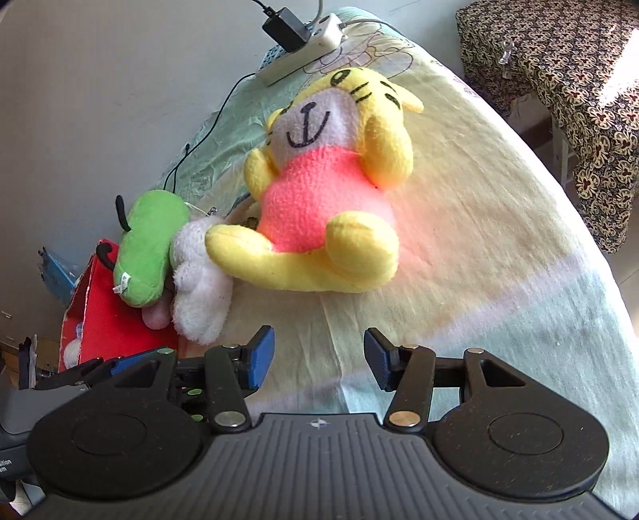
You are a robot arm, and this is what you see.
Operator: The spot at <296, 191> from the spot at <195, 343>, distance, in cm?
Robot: 22.9 centimetres.
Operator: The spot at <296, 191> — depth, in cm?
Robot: 17.6 centimetres.
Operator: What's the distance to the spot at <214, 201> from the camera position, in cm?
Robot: 40.1 centimetres.
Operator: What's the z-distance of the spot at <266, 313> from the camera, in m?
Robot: 0.254 metres.
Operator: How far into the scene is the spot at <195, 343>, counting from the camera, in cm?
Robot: 30.9 centimetres.
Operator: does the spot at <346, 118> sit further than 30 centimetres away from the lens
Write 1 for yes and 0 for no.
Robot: 0
